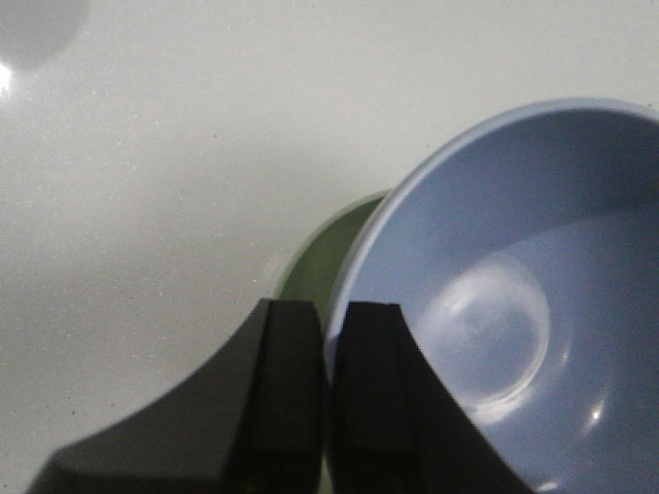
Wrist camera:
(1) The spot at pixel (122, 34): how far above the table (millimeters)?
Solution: Around 0 millimeters
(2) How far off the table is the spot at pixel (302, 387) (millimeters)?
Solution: Around 155 millimeters
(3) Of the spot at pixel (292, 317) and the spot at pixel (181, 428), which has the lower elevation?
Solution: The spot at pixel (292, 317)
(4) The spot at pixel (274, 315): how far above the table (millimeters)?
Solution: Around 132 millimeters
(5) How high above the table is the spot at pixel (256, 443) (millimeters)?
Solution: Around 167 millimeters
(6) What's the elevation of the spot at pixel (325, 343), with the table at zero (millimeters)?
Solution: Around 139 millimeters
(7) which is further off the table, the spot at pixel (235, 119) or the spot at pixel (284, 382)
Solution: The spot at pixel (284, 382)
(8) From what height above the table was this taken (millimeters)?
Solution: Around 244 millimeters
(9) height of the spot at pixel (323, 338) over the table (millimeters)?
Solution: Around 138 millimeters
